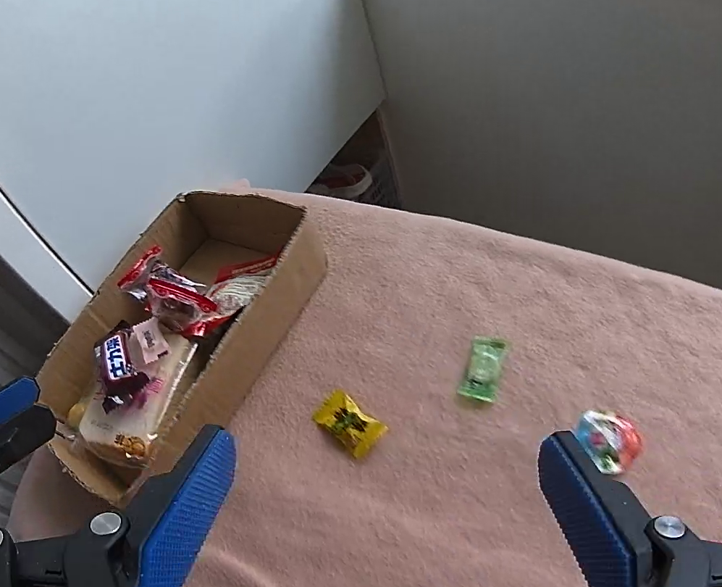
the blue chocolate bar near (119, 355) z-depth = 29.3 cm
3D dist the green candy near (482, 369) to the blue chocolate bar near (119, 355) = 25.8 cm
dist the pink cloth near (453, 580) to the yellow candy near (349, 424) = 11.9 cm
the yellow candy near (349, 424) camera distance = 27.8 cm
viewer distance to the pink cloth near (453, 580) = 20.8 cm
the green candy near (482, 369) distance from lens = 28.3 cm
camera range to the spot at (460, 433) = 26.5 cm
